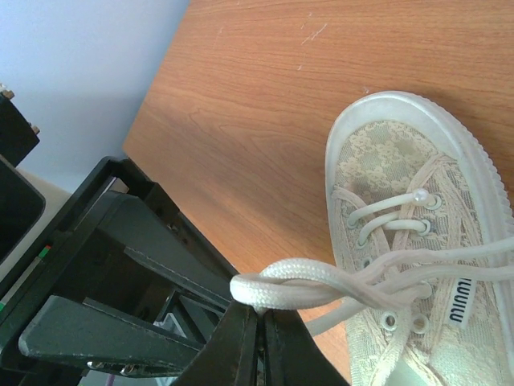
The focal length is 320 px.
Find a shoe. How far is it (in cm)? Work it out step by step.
Location: (422, 223)
Opposite edges: (351, 365), (487, 157)
Span in the image = sqrt((487 - 351)^2 + (365 - 157)^2) = 249 px
Physical span: about 13.5 cm
Depth = focal length * physical span / span in the image = 320 * 13.5 / 249 = 17.3 cm
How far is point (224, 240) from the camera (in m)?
0.341
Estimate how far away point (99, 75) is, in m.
0.591
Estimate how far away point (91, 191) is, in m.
0.142
